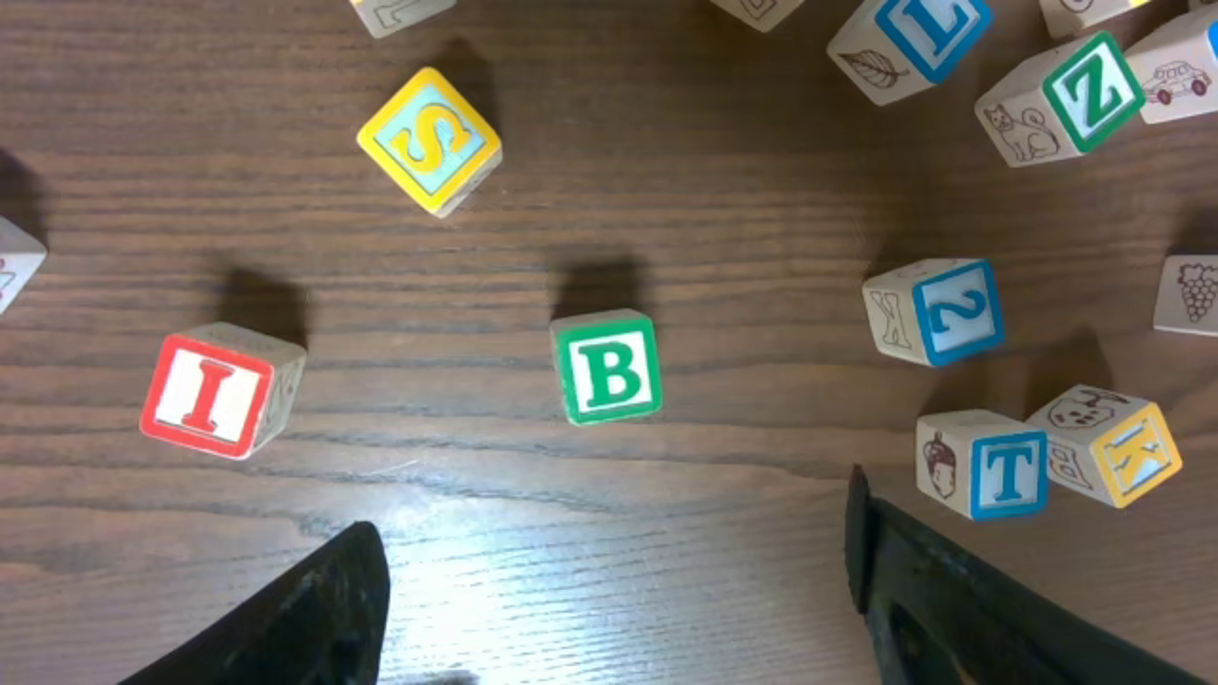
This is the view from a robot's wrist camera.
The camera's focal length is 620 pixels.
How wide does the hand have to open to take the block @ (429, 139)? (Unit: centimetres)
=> 3.2
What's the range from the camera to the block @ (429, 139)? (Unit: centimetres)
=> 17.3
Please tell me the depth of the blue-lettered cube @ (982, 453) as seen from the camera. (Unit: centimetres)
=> 21.2
